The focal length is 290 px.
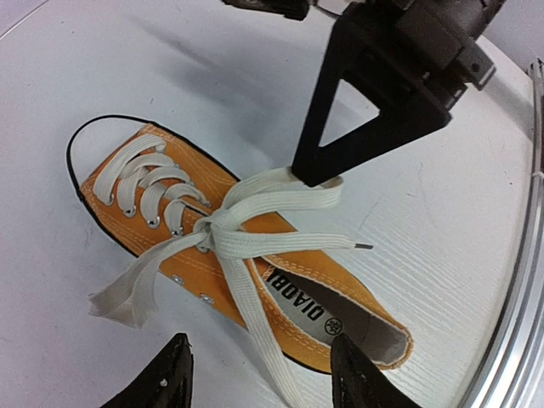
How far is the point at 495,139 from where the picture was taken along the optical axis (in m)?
0.264

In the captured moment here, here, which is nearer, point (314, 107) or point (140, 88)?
point (314, 107)

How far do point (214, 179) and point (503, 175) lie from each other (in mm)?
307

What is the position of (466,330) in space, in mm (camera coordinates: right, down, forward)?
(171, 111, 187)

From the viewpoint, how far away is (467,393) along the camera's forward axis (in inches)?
6.51

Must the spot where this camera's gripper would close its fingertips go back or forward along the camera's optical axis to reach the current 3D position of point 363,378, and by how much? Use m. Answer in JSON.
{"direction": "back", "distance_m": 0.030}

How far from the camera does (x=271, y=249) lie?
12.7 centimetres

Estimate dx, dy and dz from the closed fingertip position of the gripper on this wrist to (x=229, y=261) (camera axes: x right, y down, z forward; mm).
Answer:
(-16, -24, 30)

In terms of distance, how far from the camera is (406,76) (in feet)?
0.333

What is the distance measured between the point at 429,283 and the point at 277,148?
0.165 meters

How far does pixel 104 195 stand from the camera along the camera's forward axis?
14.6cm

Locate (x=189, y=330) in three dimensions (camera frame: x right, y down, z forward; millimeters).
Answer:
(-50, 87, 174)

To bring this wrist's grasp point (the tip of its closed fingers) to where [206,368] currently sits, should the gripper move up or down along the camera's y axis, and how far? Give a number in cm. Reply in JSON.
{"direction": "down", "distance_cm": 6.0}

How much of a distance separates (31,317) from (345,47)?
0.881 ft

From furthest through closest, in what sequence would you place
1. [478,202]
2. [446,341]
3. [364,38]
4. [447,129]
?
1. [447,129]
2. [478,202]
3. [446,341]
4. [364,38]

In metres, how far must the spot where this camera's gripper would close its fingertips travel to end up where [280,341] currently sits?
0.043

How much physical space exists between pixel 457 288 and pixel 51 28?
1.789ft

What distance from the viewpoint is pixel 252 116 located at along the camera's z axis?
235mm

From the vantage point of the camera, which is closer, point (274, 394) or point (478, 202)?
point (274, 394)

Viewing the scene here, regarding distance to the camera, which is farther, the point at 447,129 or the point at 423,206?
the point at 447,129

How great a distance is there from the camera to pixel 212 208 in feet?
0.497

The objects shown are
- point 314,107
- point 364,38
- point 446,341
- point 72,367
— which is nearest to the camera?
point 364,38

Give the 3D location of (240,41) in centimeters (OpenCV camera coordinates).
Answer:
(-2.5, -16.3, 26.8)

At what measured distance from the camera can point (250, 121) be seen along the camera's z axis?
23.3 centimetres

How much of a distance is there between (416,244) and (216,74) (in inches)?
9.02

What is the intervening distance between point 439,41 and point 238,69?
200mm

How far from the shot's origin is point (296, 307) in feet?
0.539
